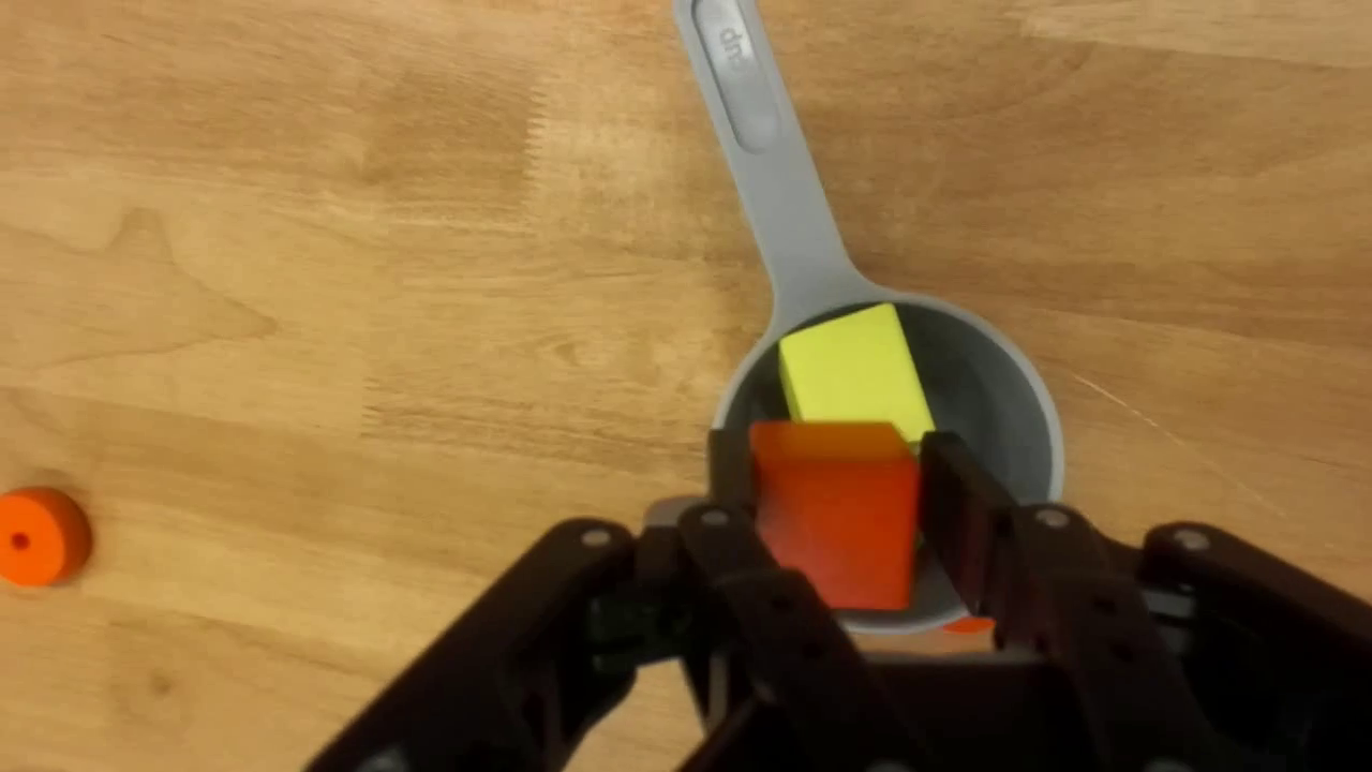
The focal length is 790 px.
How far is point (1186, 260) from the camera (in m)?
0.232
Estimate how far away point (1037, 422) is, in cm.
19.8
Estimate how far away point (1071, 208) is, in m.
0.235
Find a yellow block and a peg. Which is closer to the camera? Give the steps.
Yellow block: at (858, 369), depth ≈ 18.9 cm
Peg: at (43, 536), depth ≈ 28.5 cm
Depths: 18.9 < 28.5
Closer to the camera: yellow block
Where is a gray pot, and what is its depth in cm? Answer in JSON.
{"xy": [992, 398], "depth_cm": 22.5}
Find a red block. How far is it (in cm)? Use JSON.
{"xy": [841, 536], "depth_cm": 16.0}
